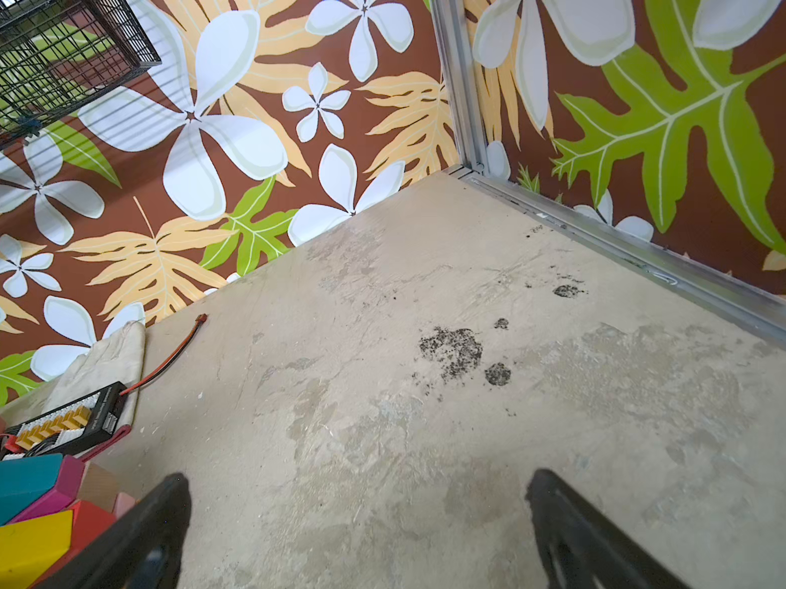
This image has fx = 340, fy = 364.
What 3D move, in the hand's own frame, puts the fingertips on the yellow block at (14, 552)? Roughly is fine. Tell me briefly.
Answer: It needs 19 centimetres left, 12 centimetres down and 5 centimetres forward.
With depth held fixed, what translation aligns the gripper with the pink block at (57, 498)? Roughly is fine. Tell me briefly.
Answer: Correction is 19 centimetres left and 12 centimetres down.
If I wanted my jaws lined up with the teal block at (7, 485), how far would I slide sideways? Roughly is fine. Tell me briefly.
Answer: Looks like 22 centimetres left.
how far ahead along the gripper direction is the teal block at (7, 485)
Roughly is fine. Tell me briefly.
Answer: 8 centimetres.
Compute the distance along the gripper's forward axis from the finger tips to the pink block at (57, 498). Roughly is fine. Tell me briefly.
Answer: 8 centimetres more.
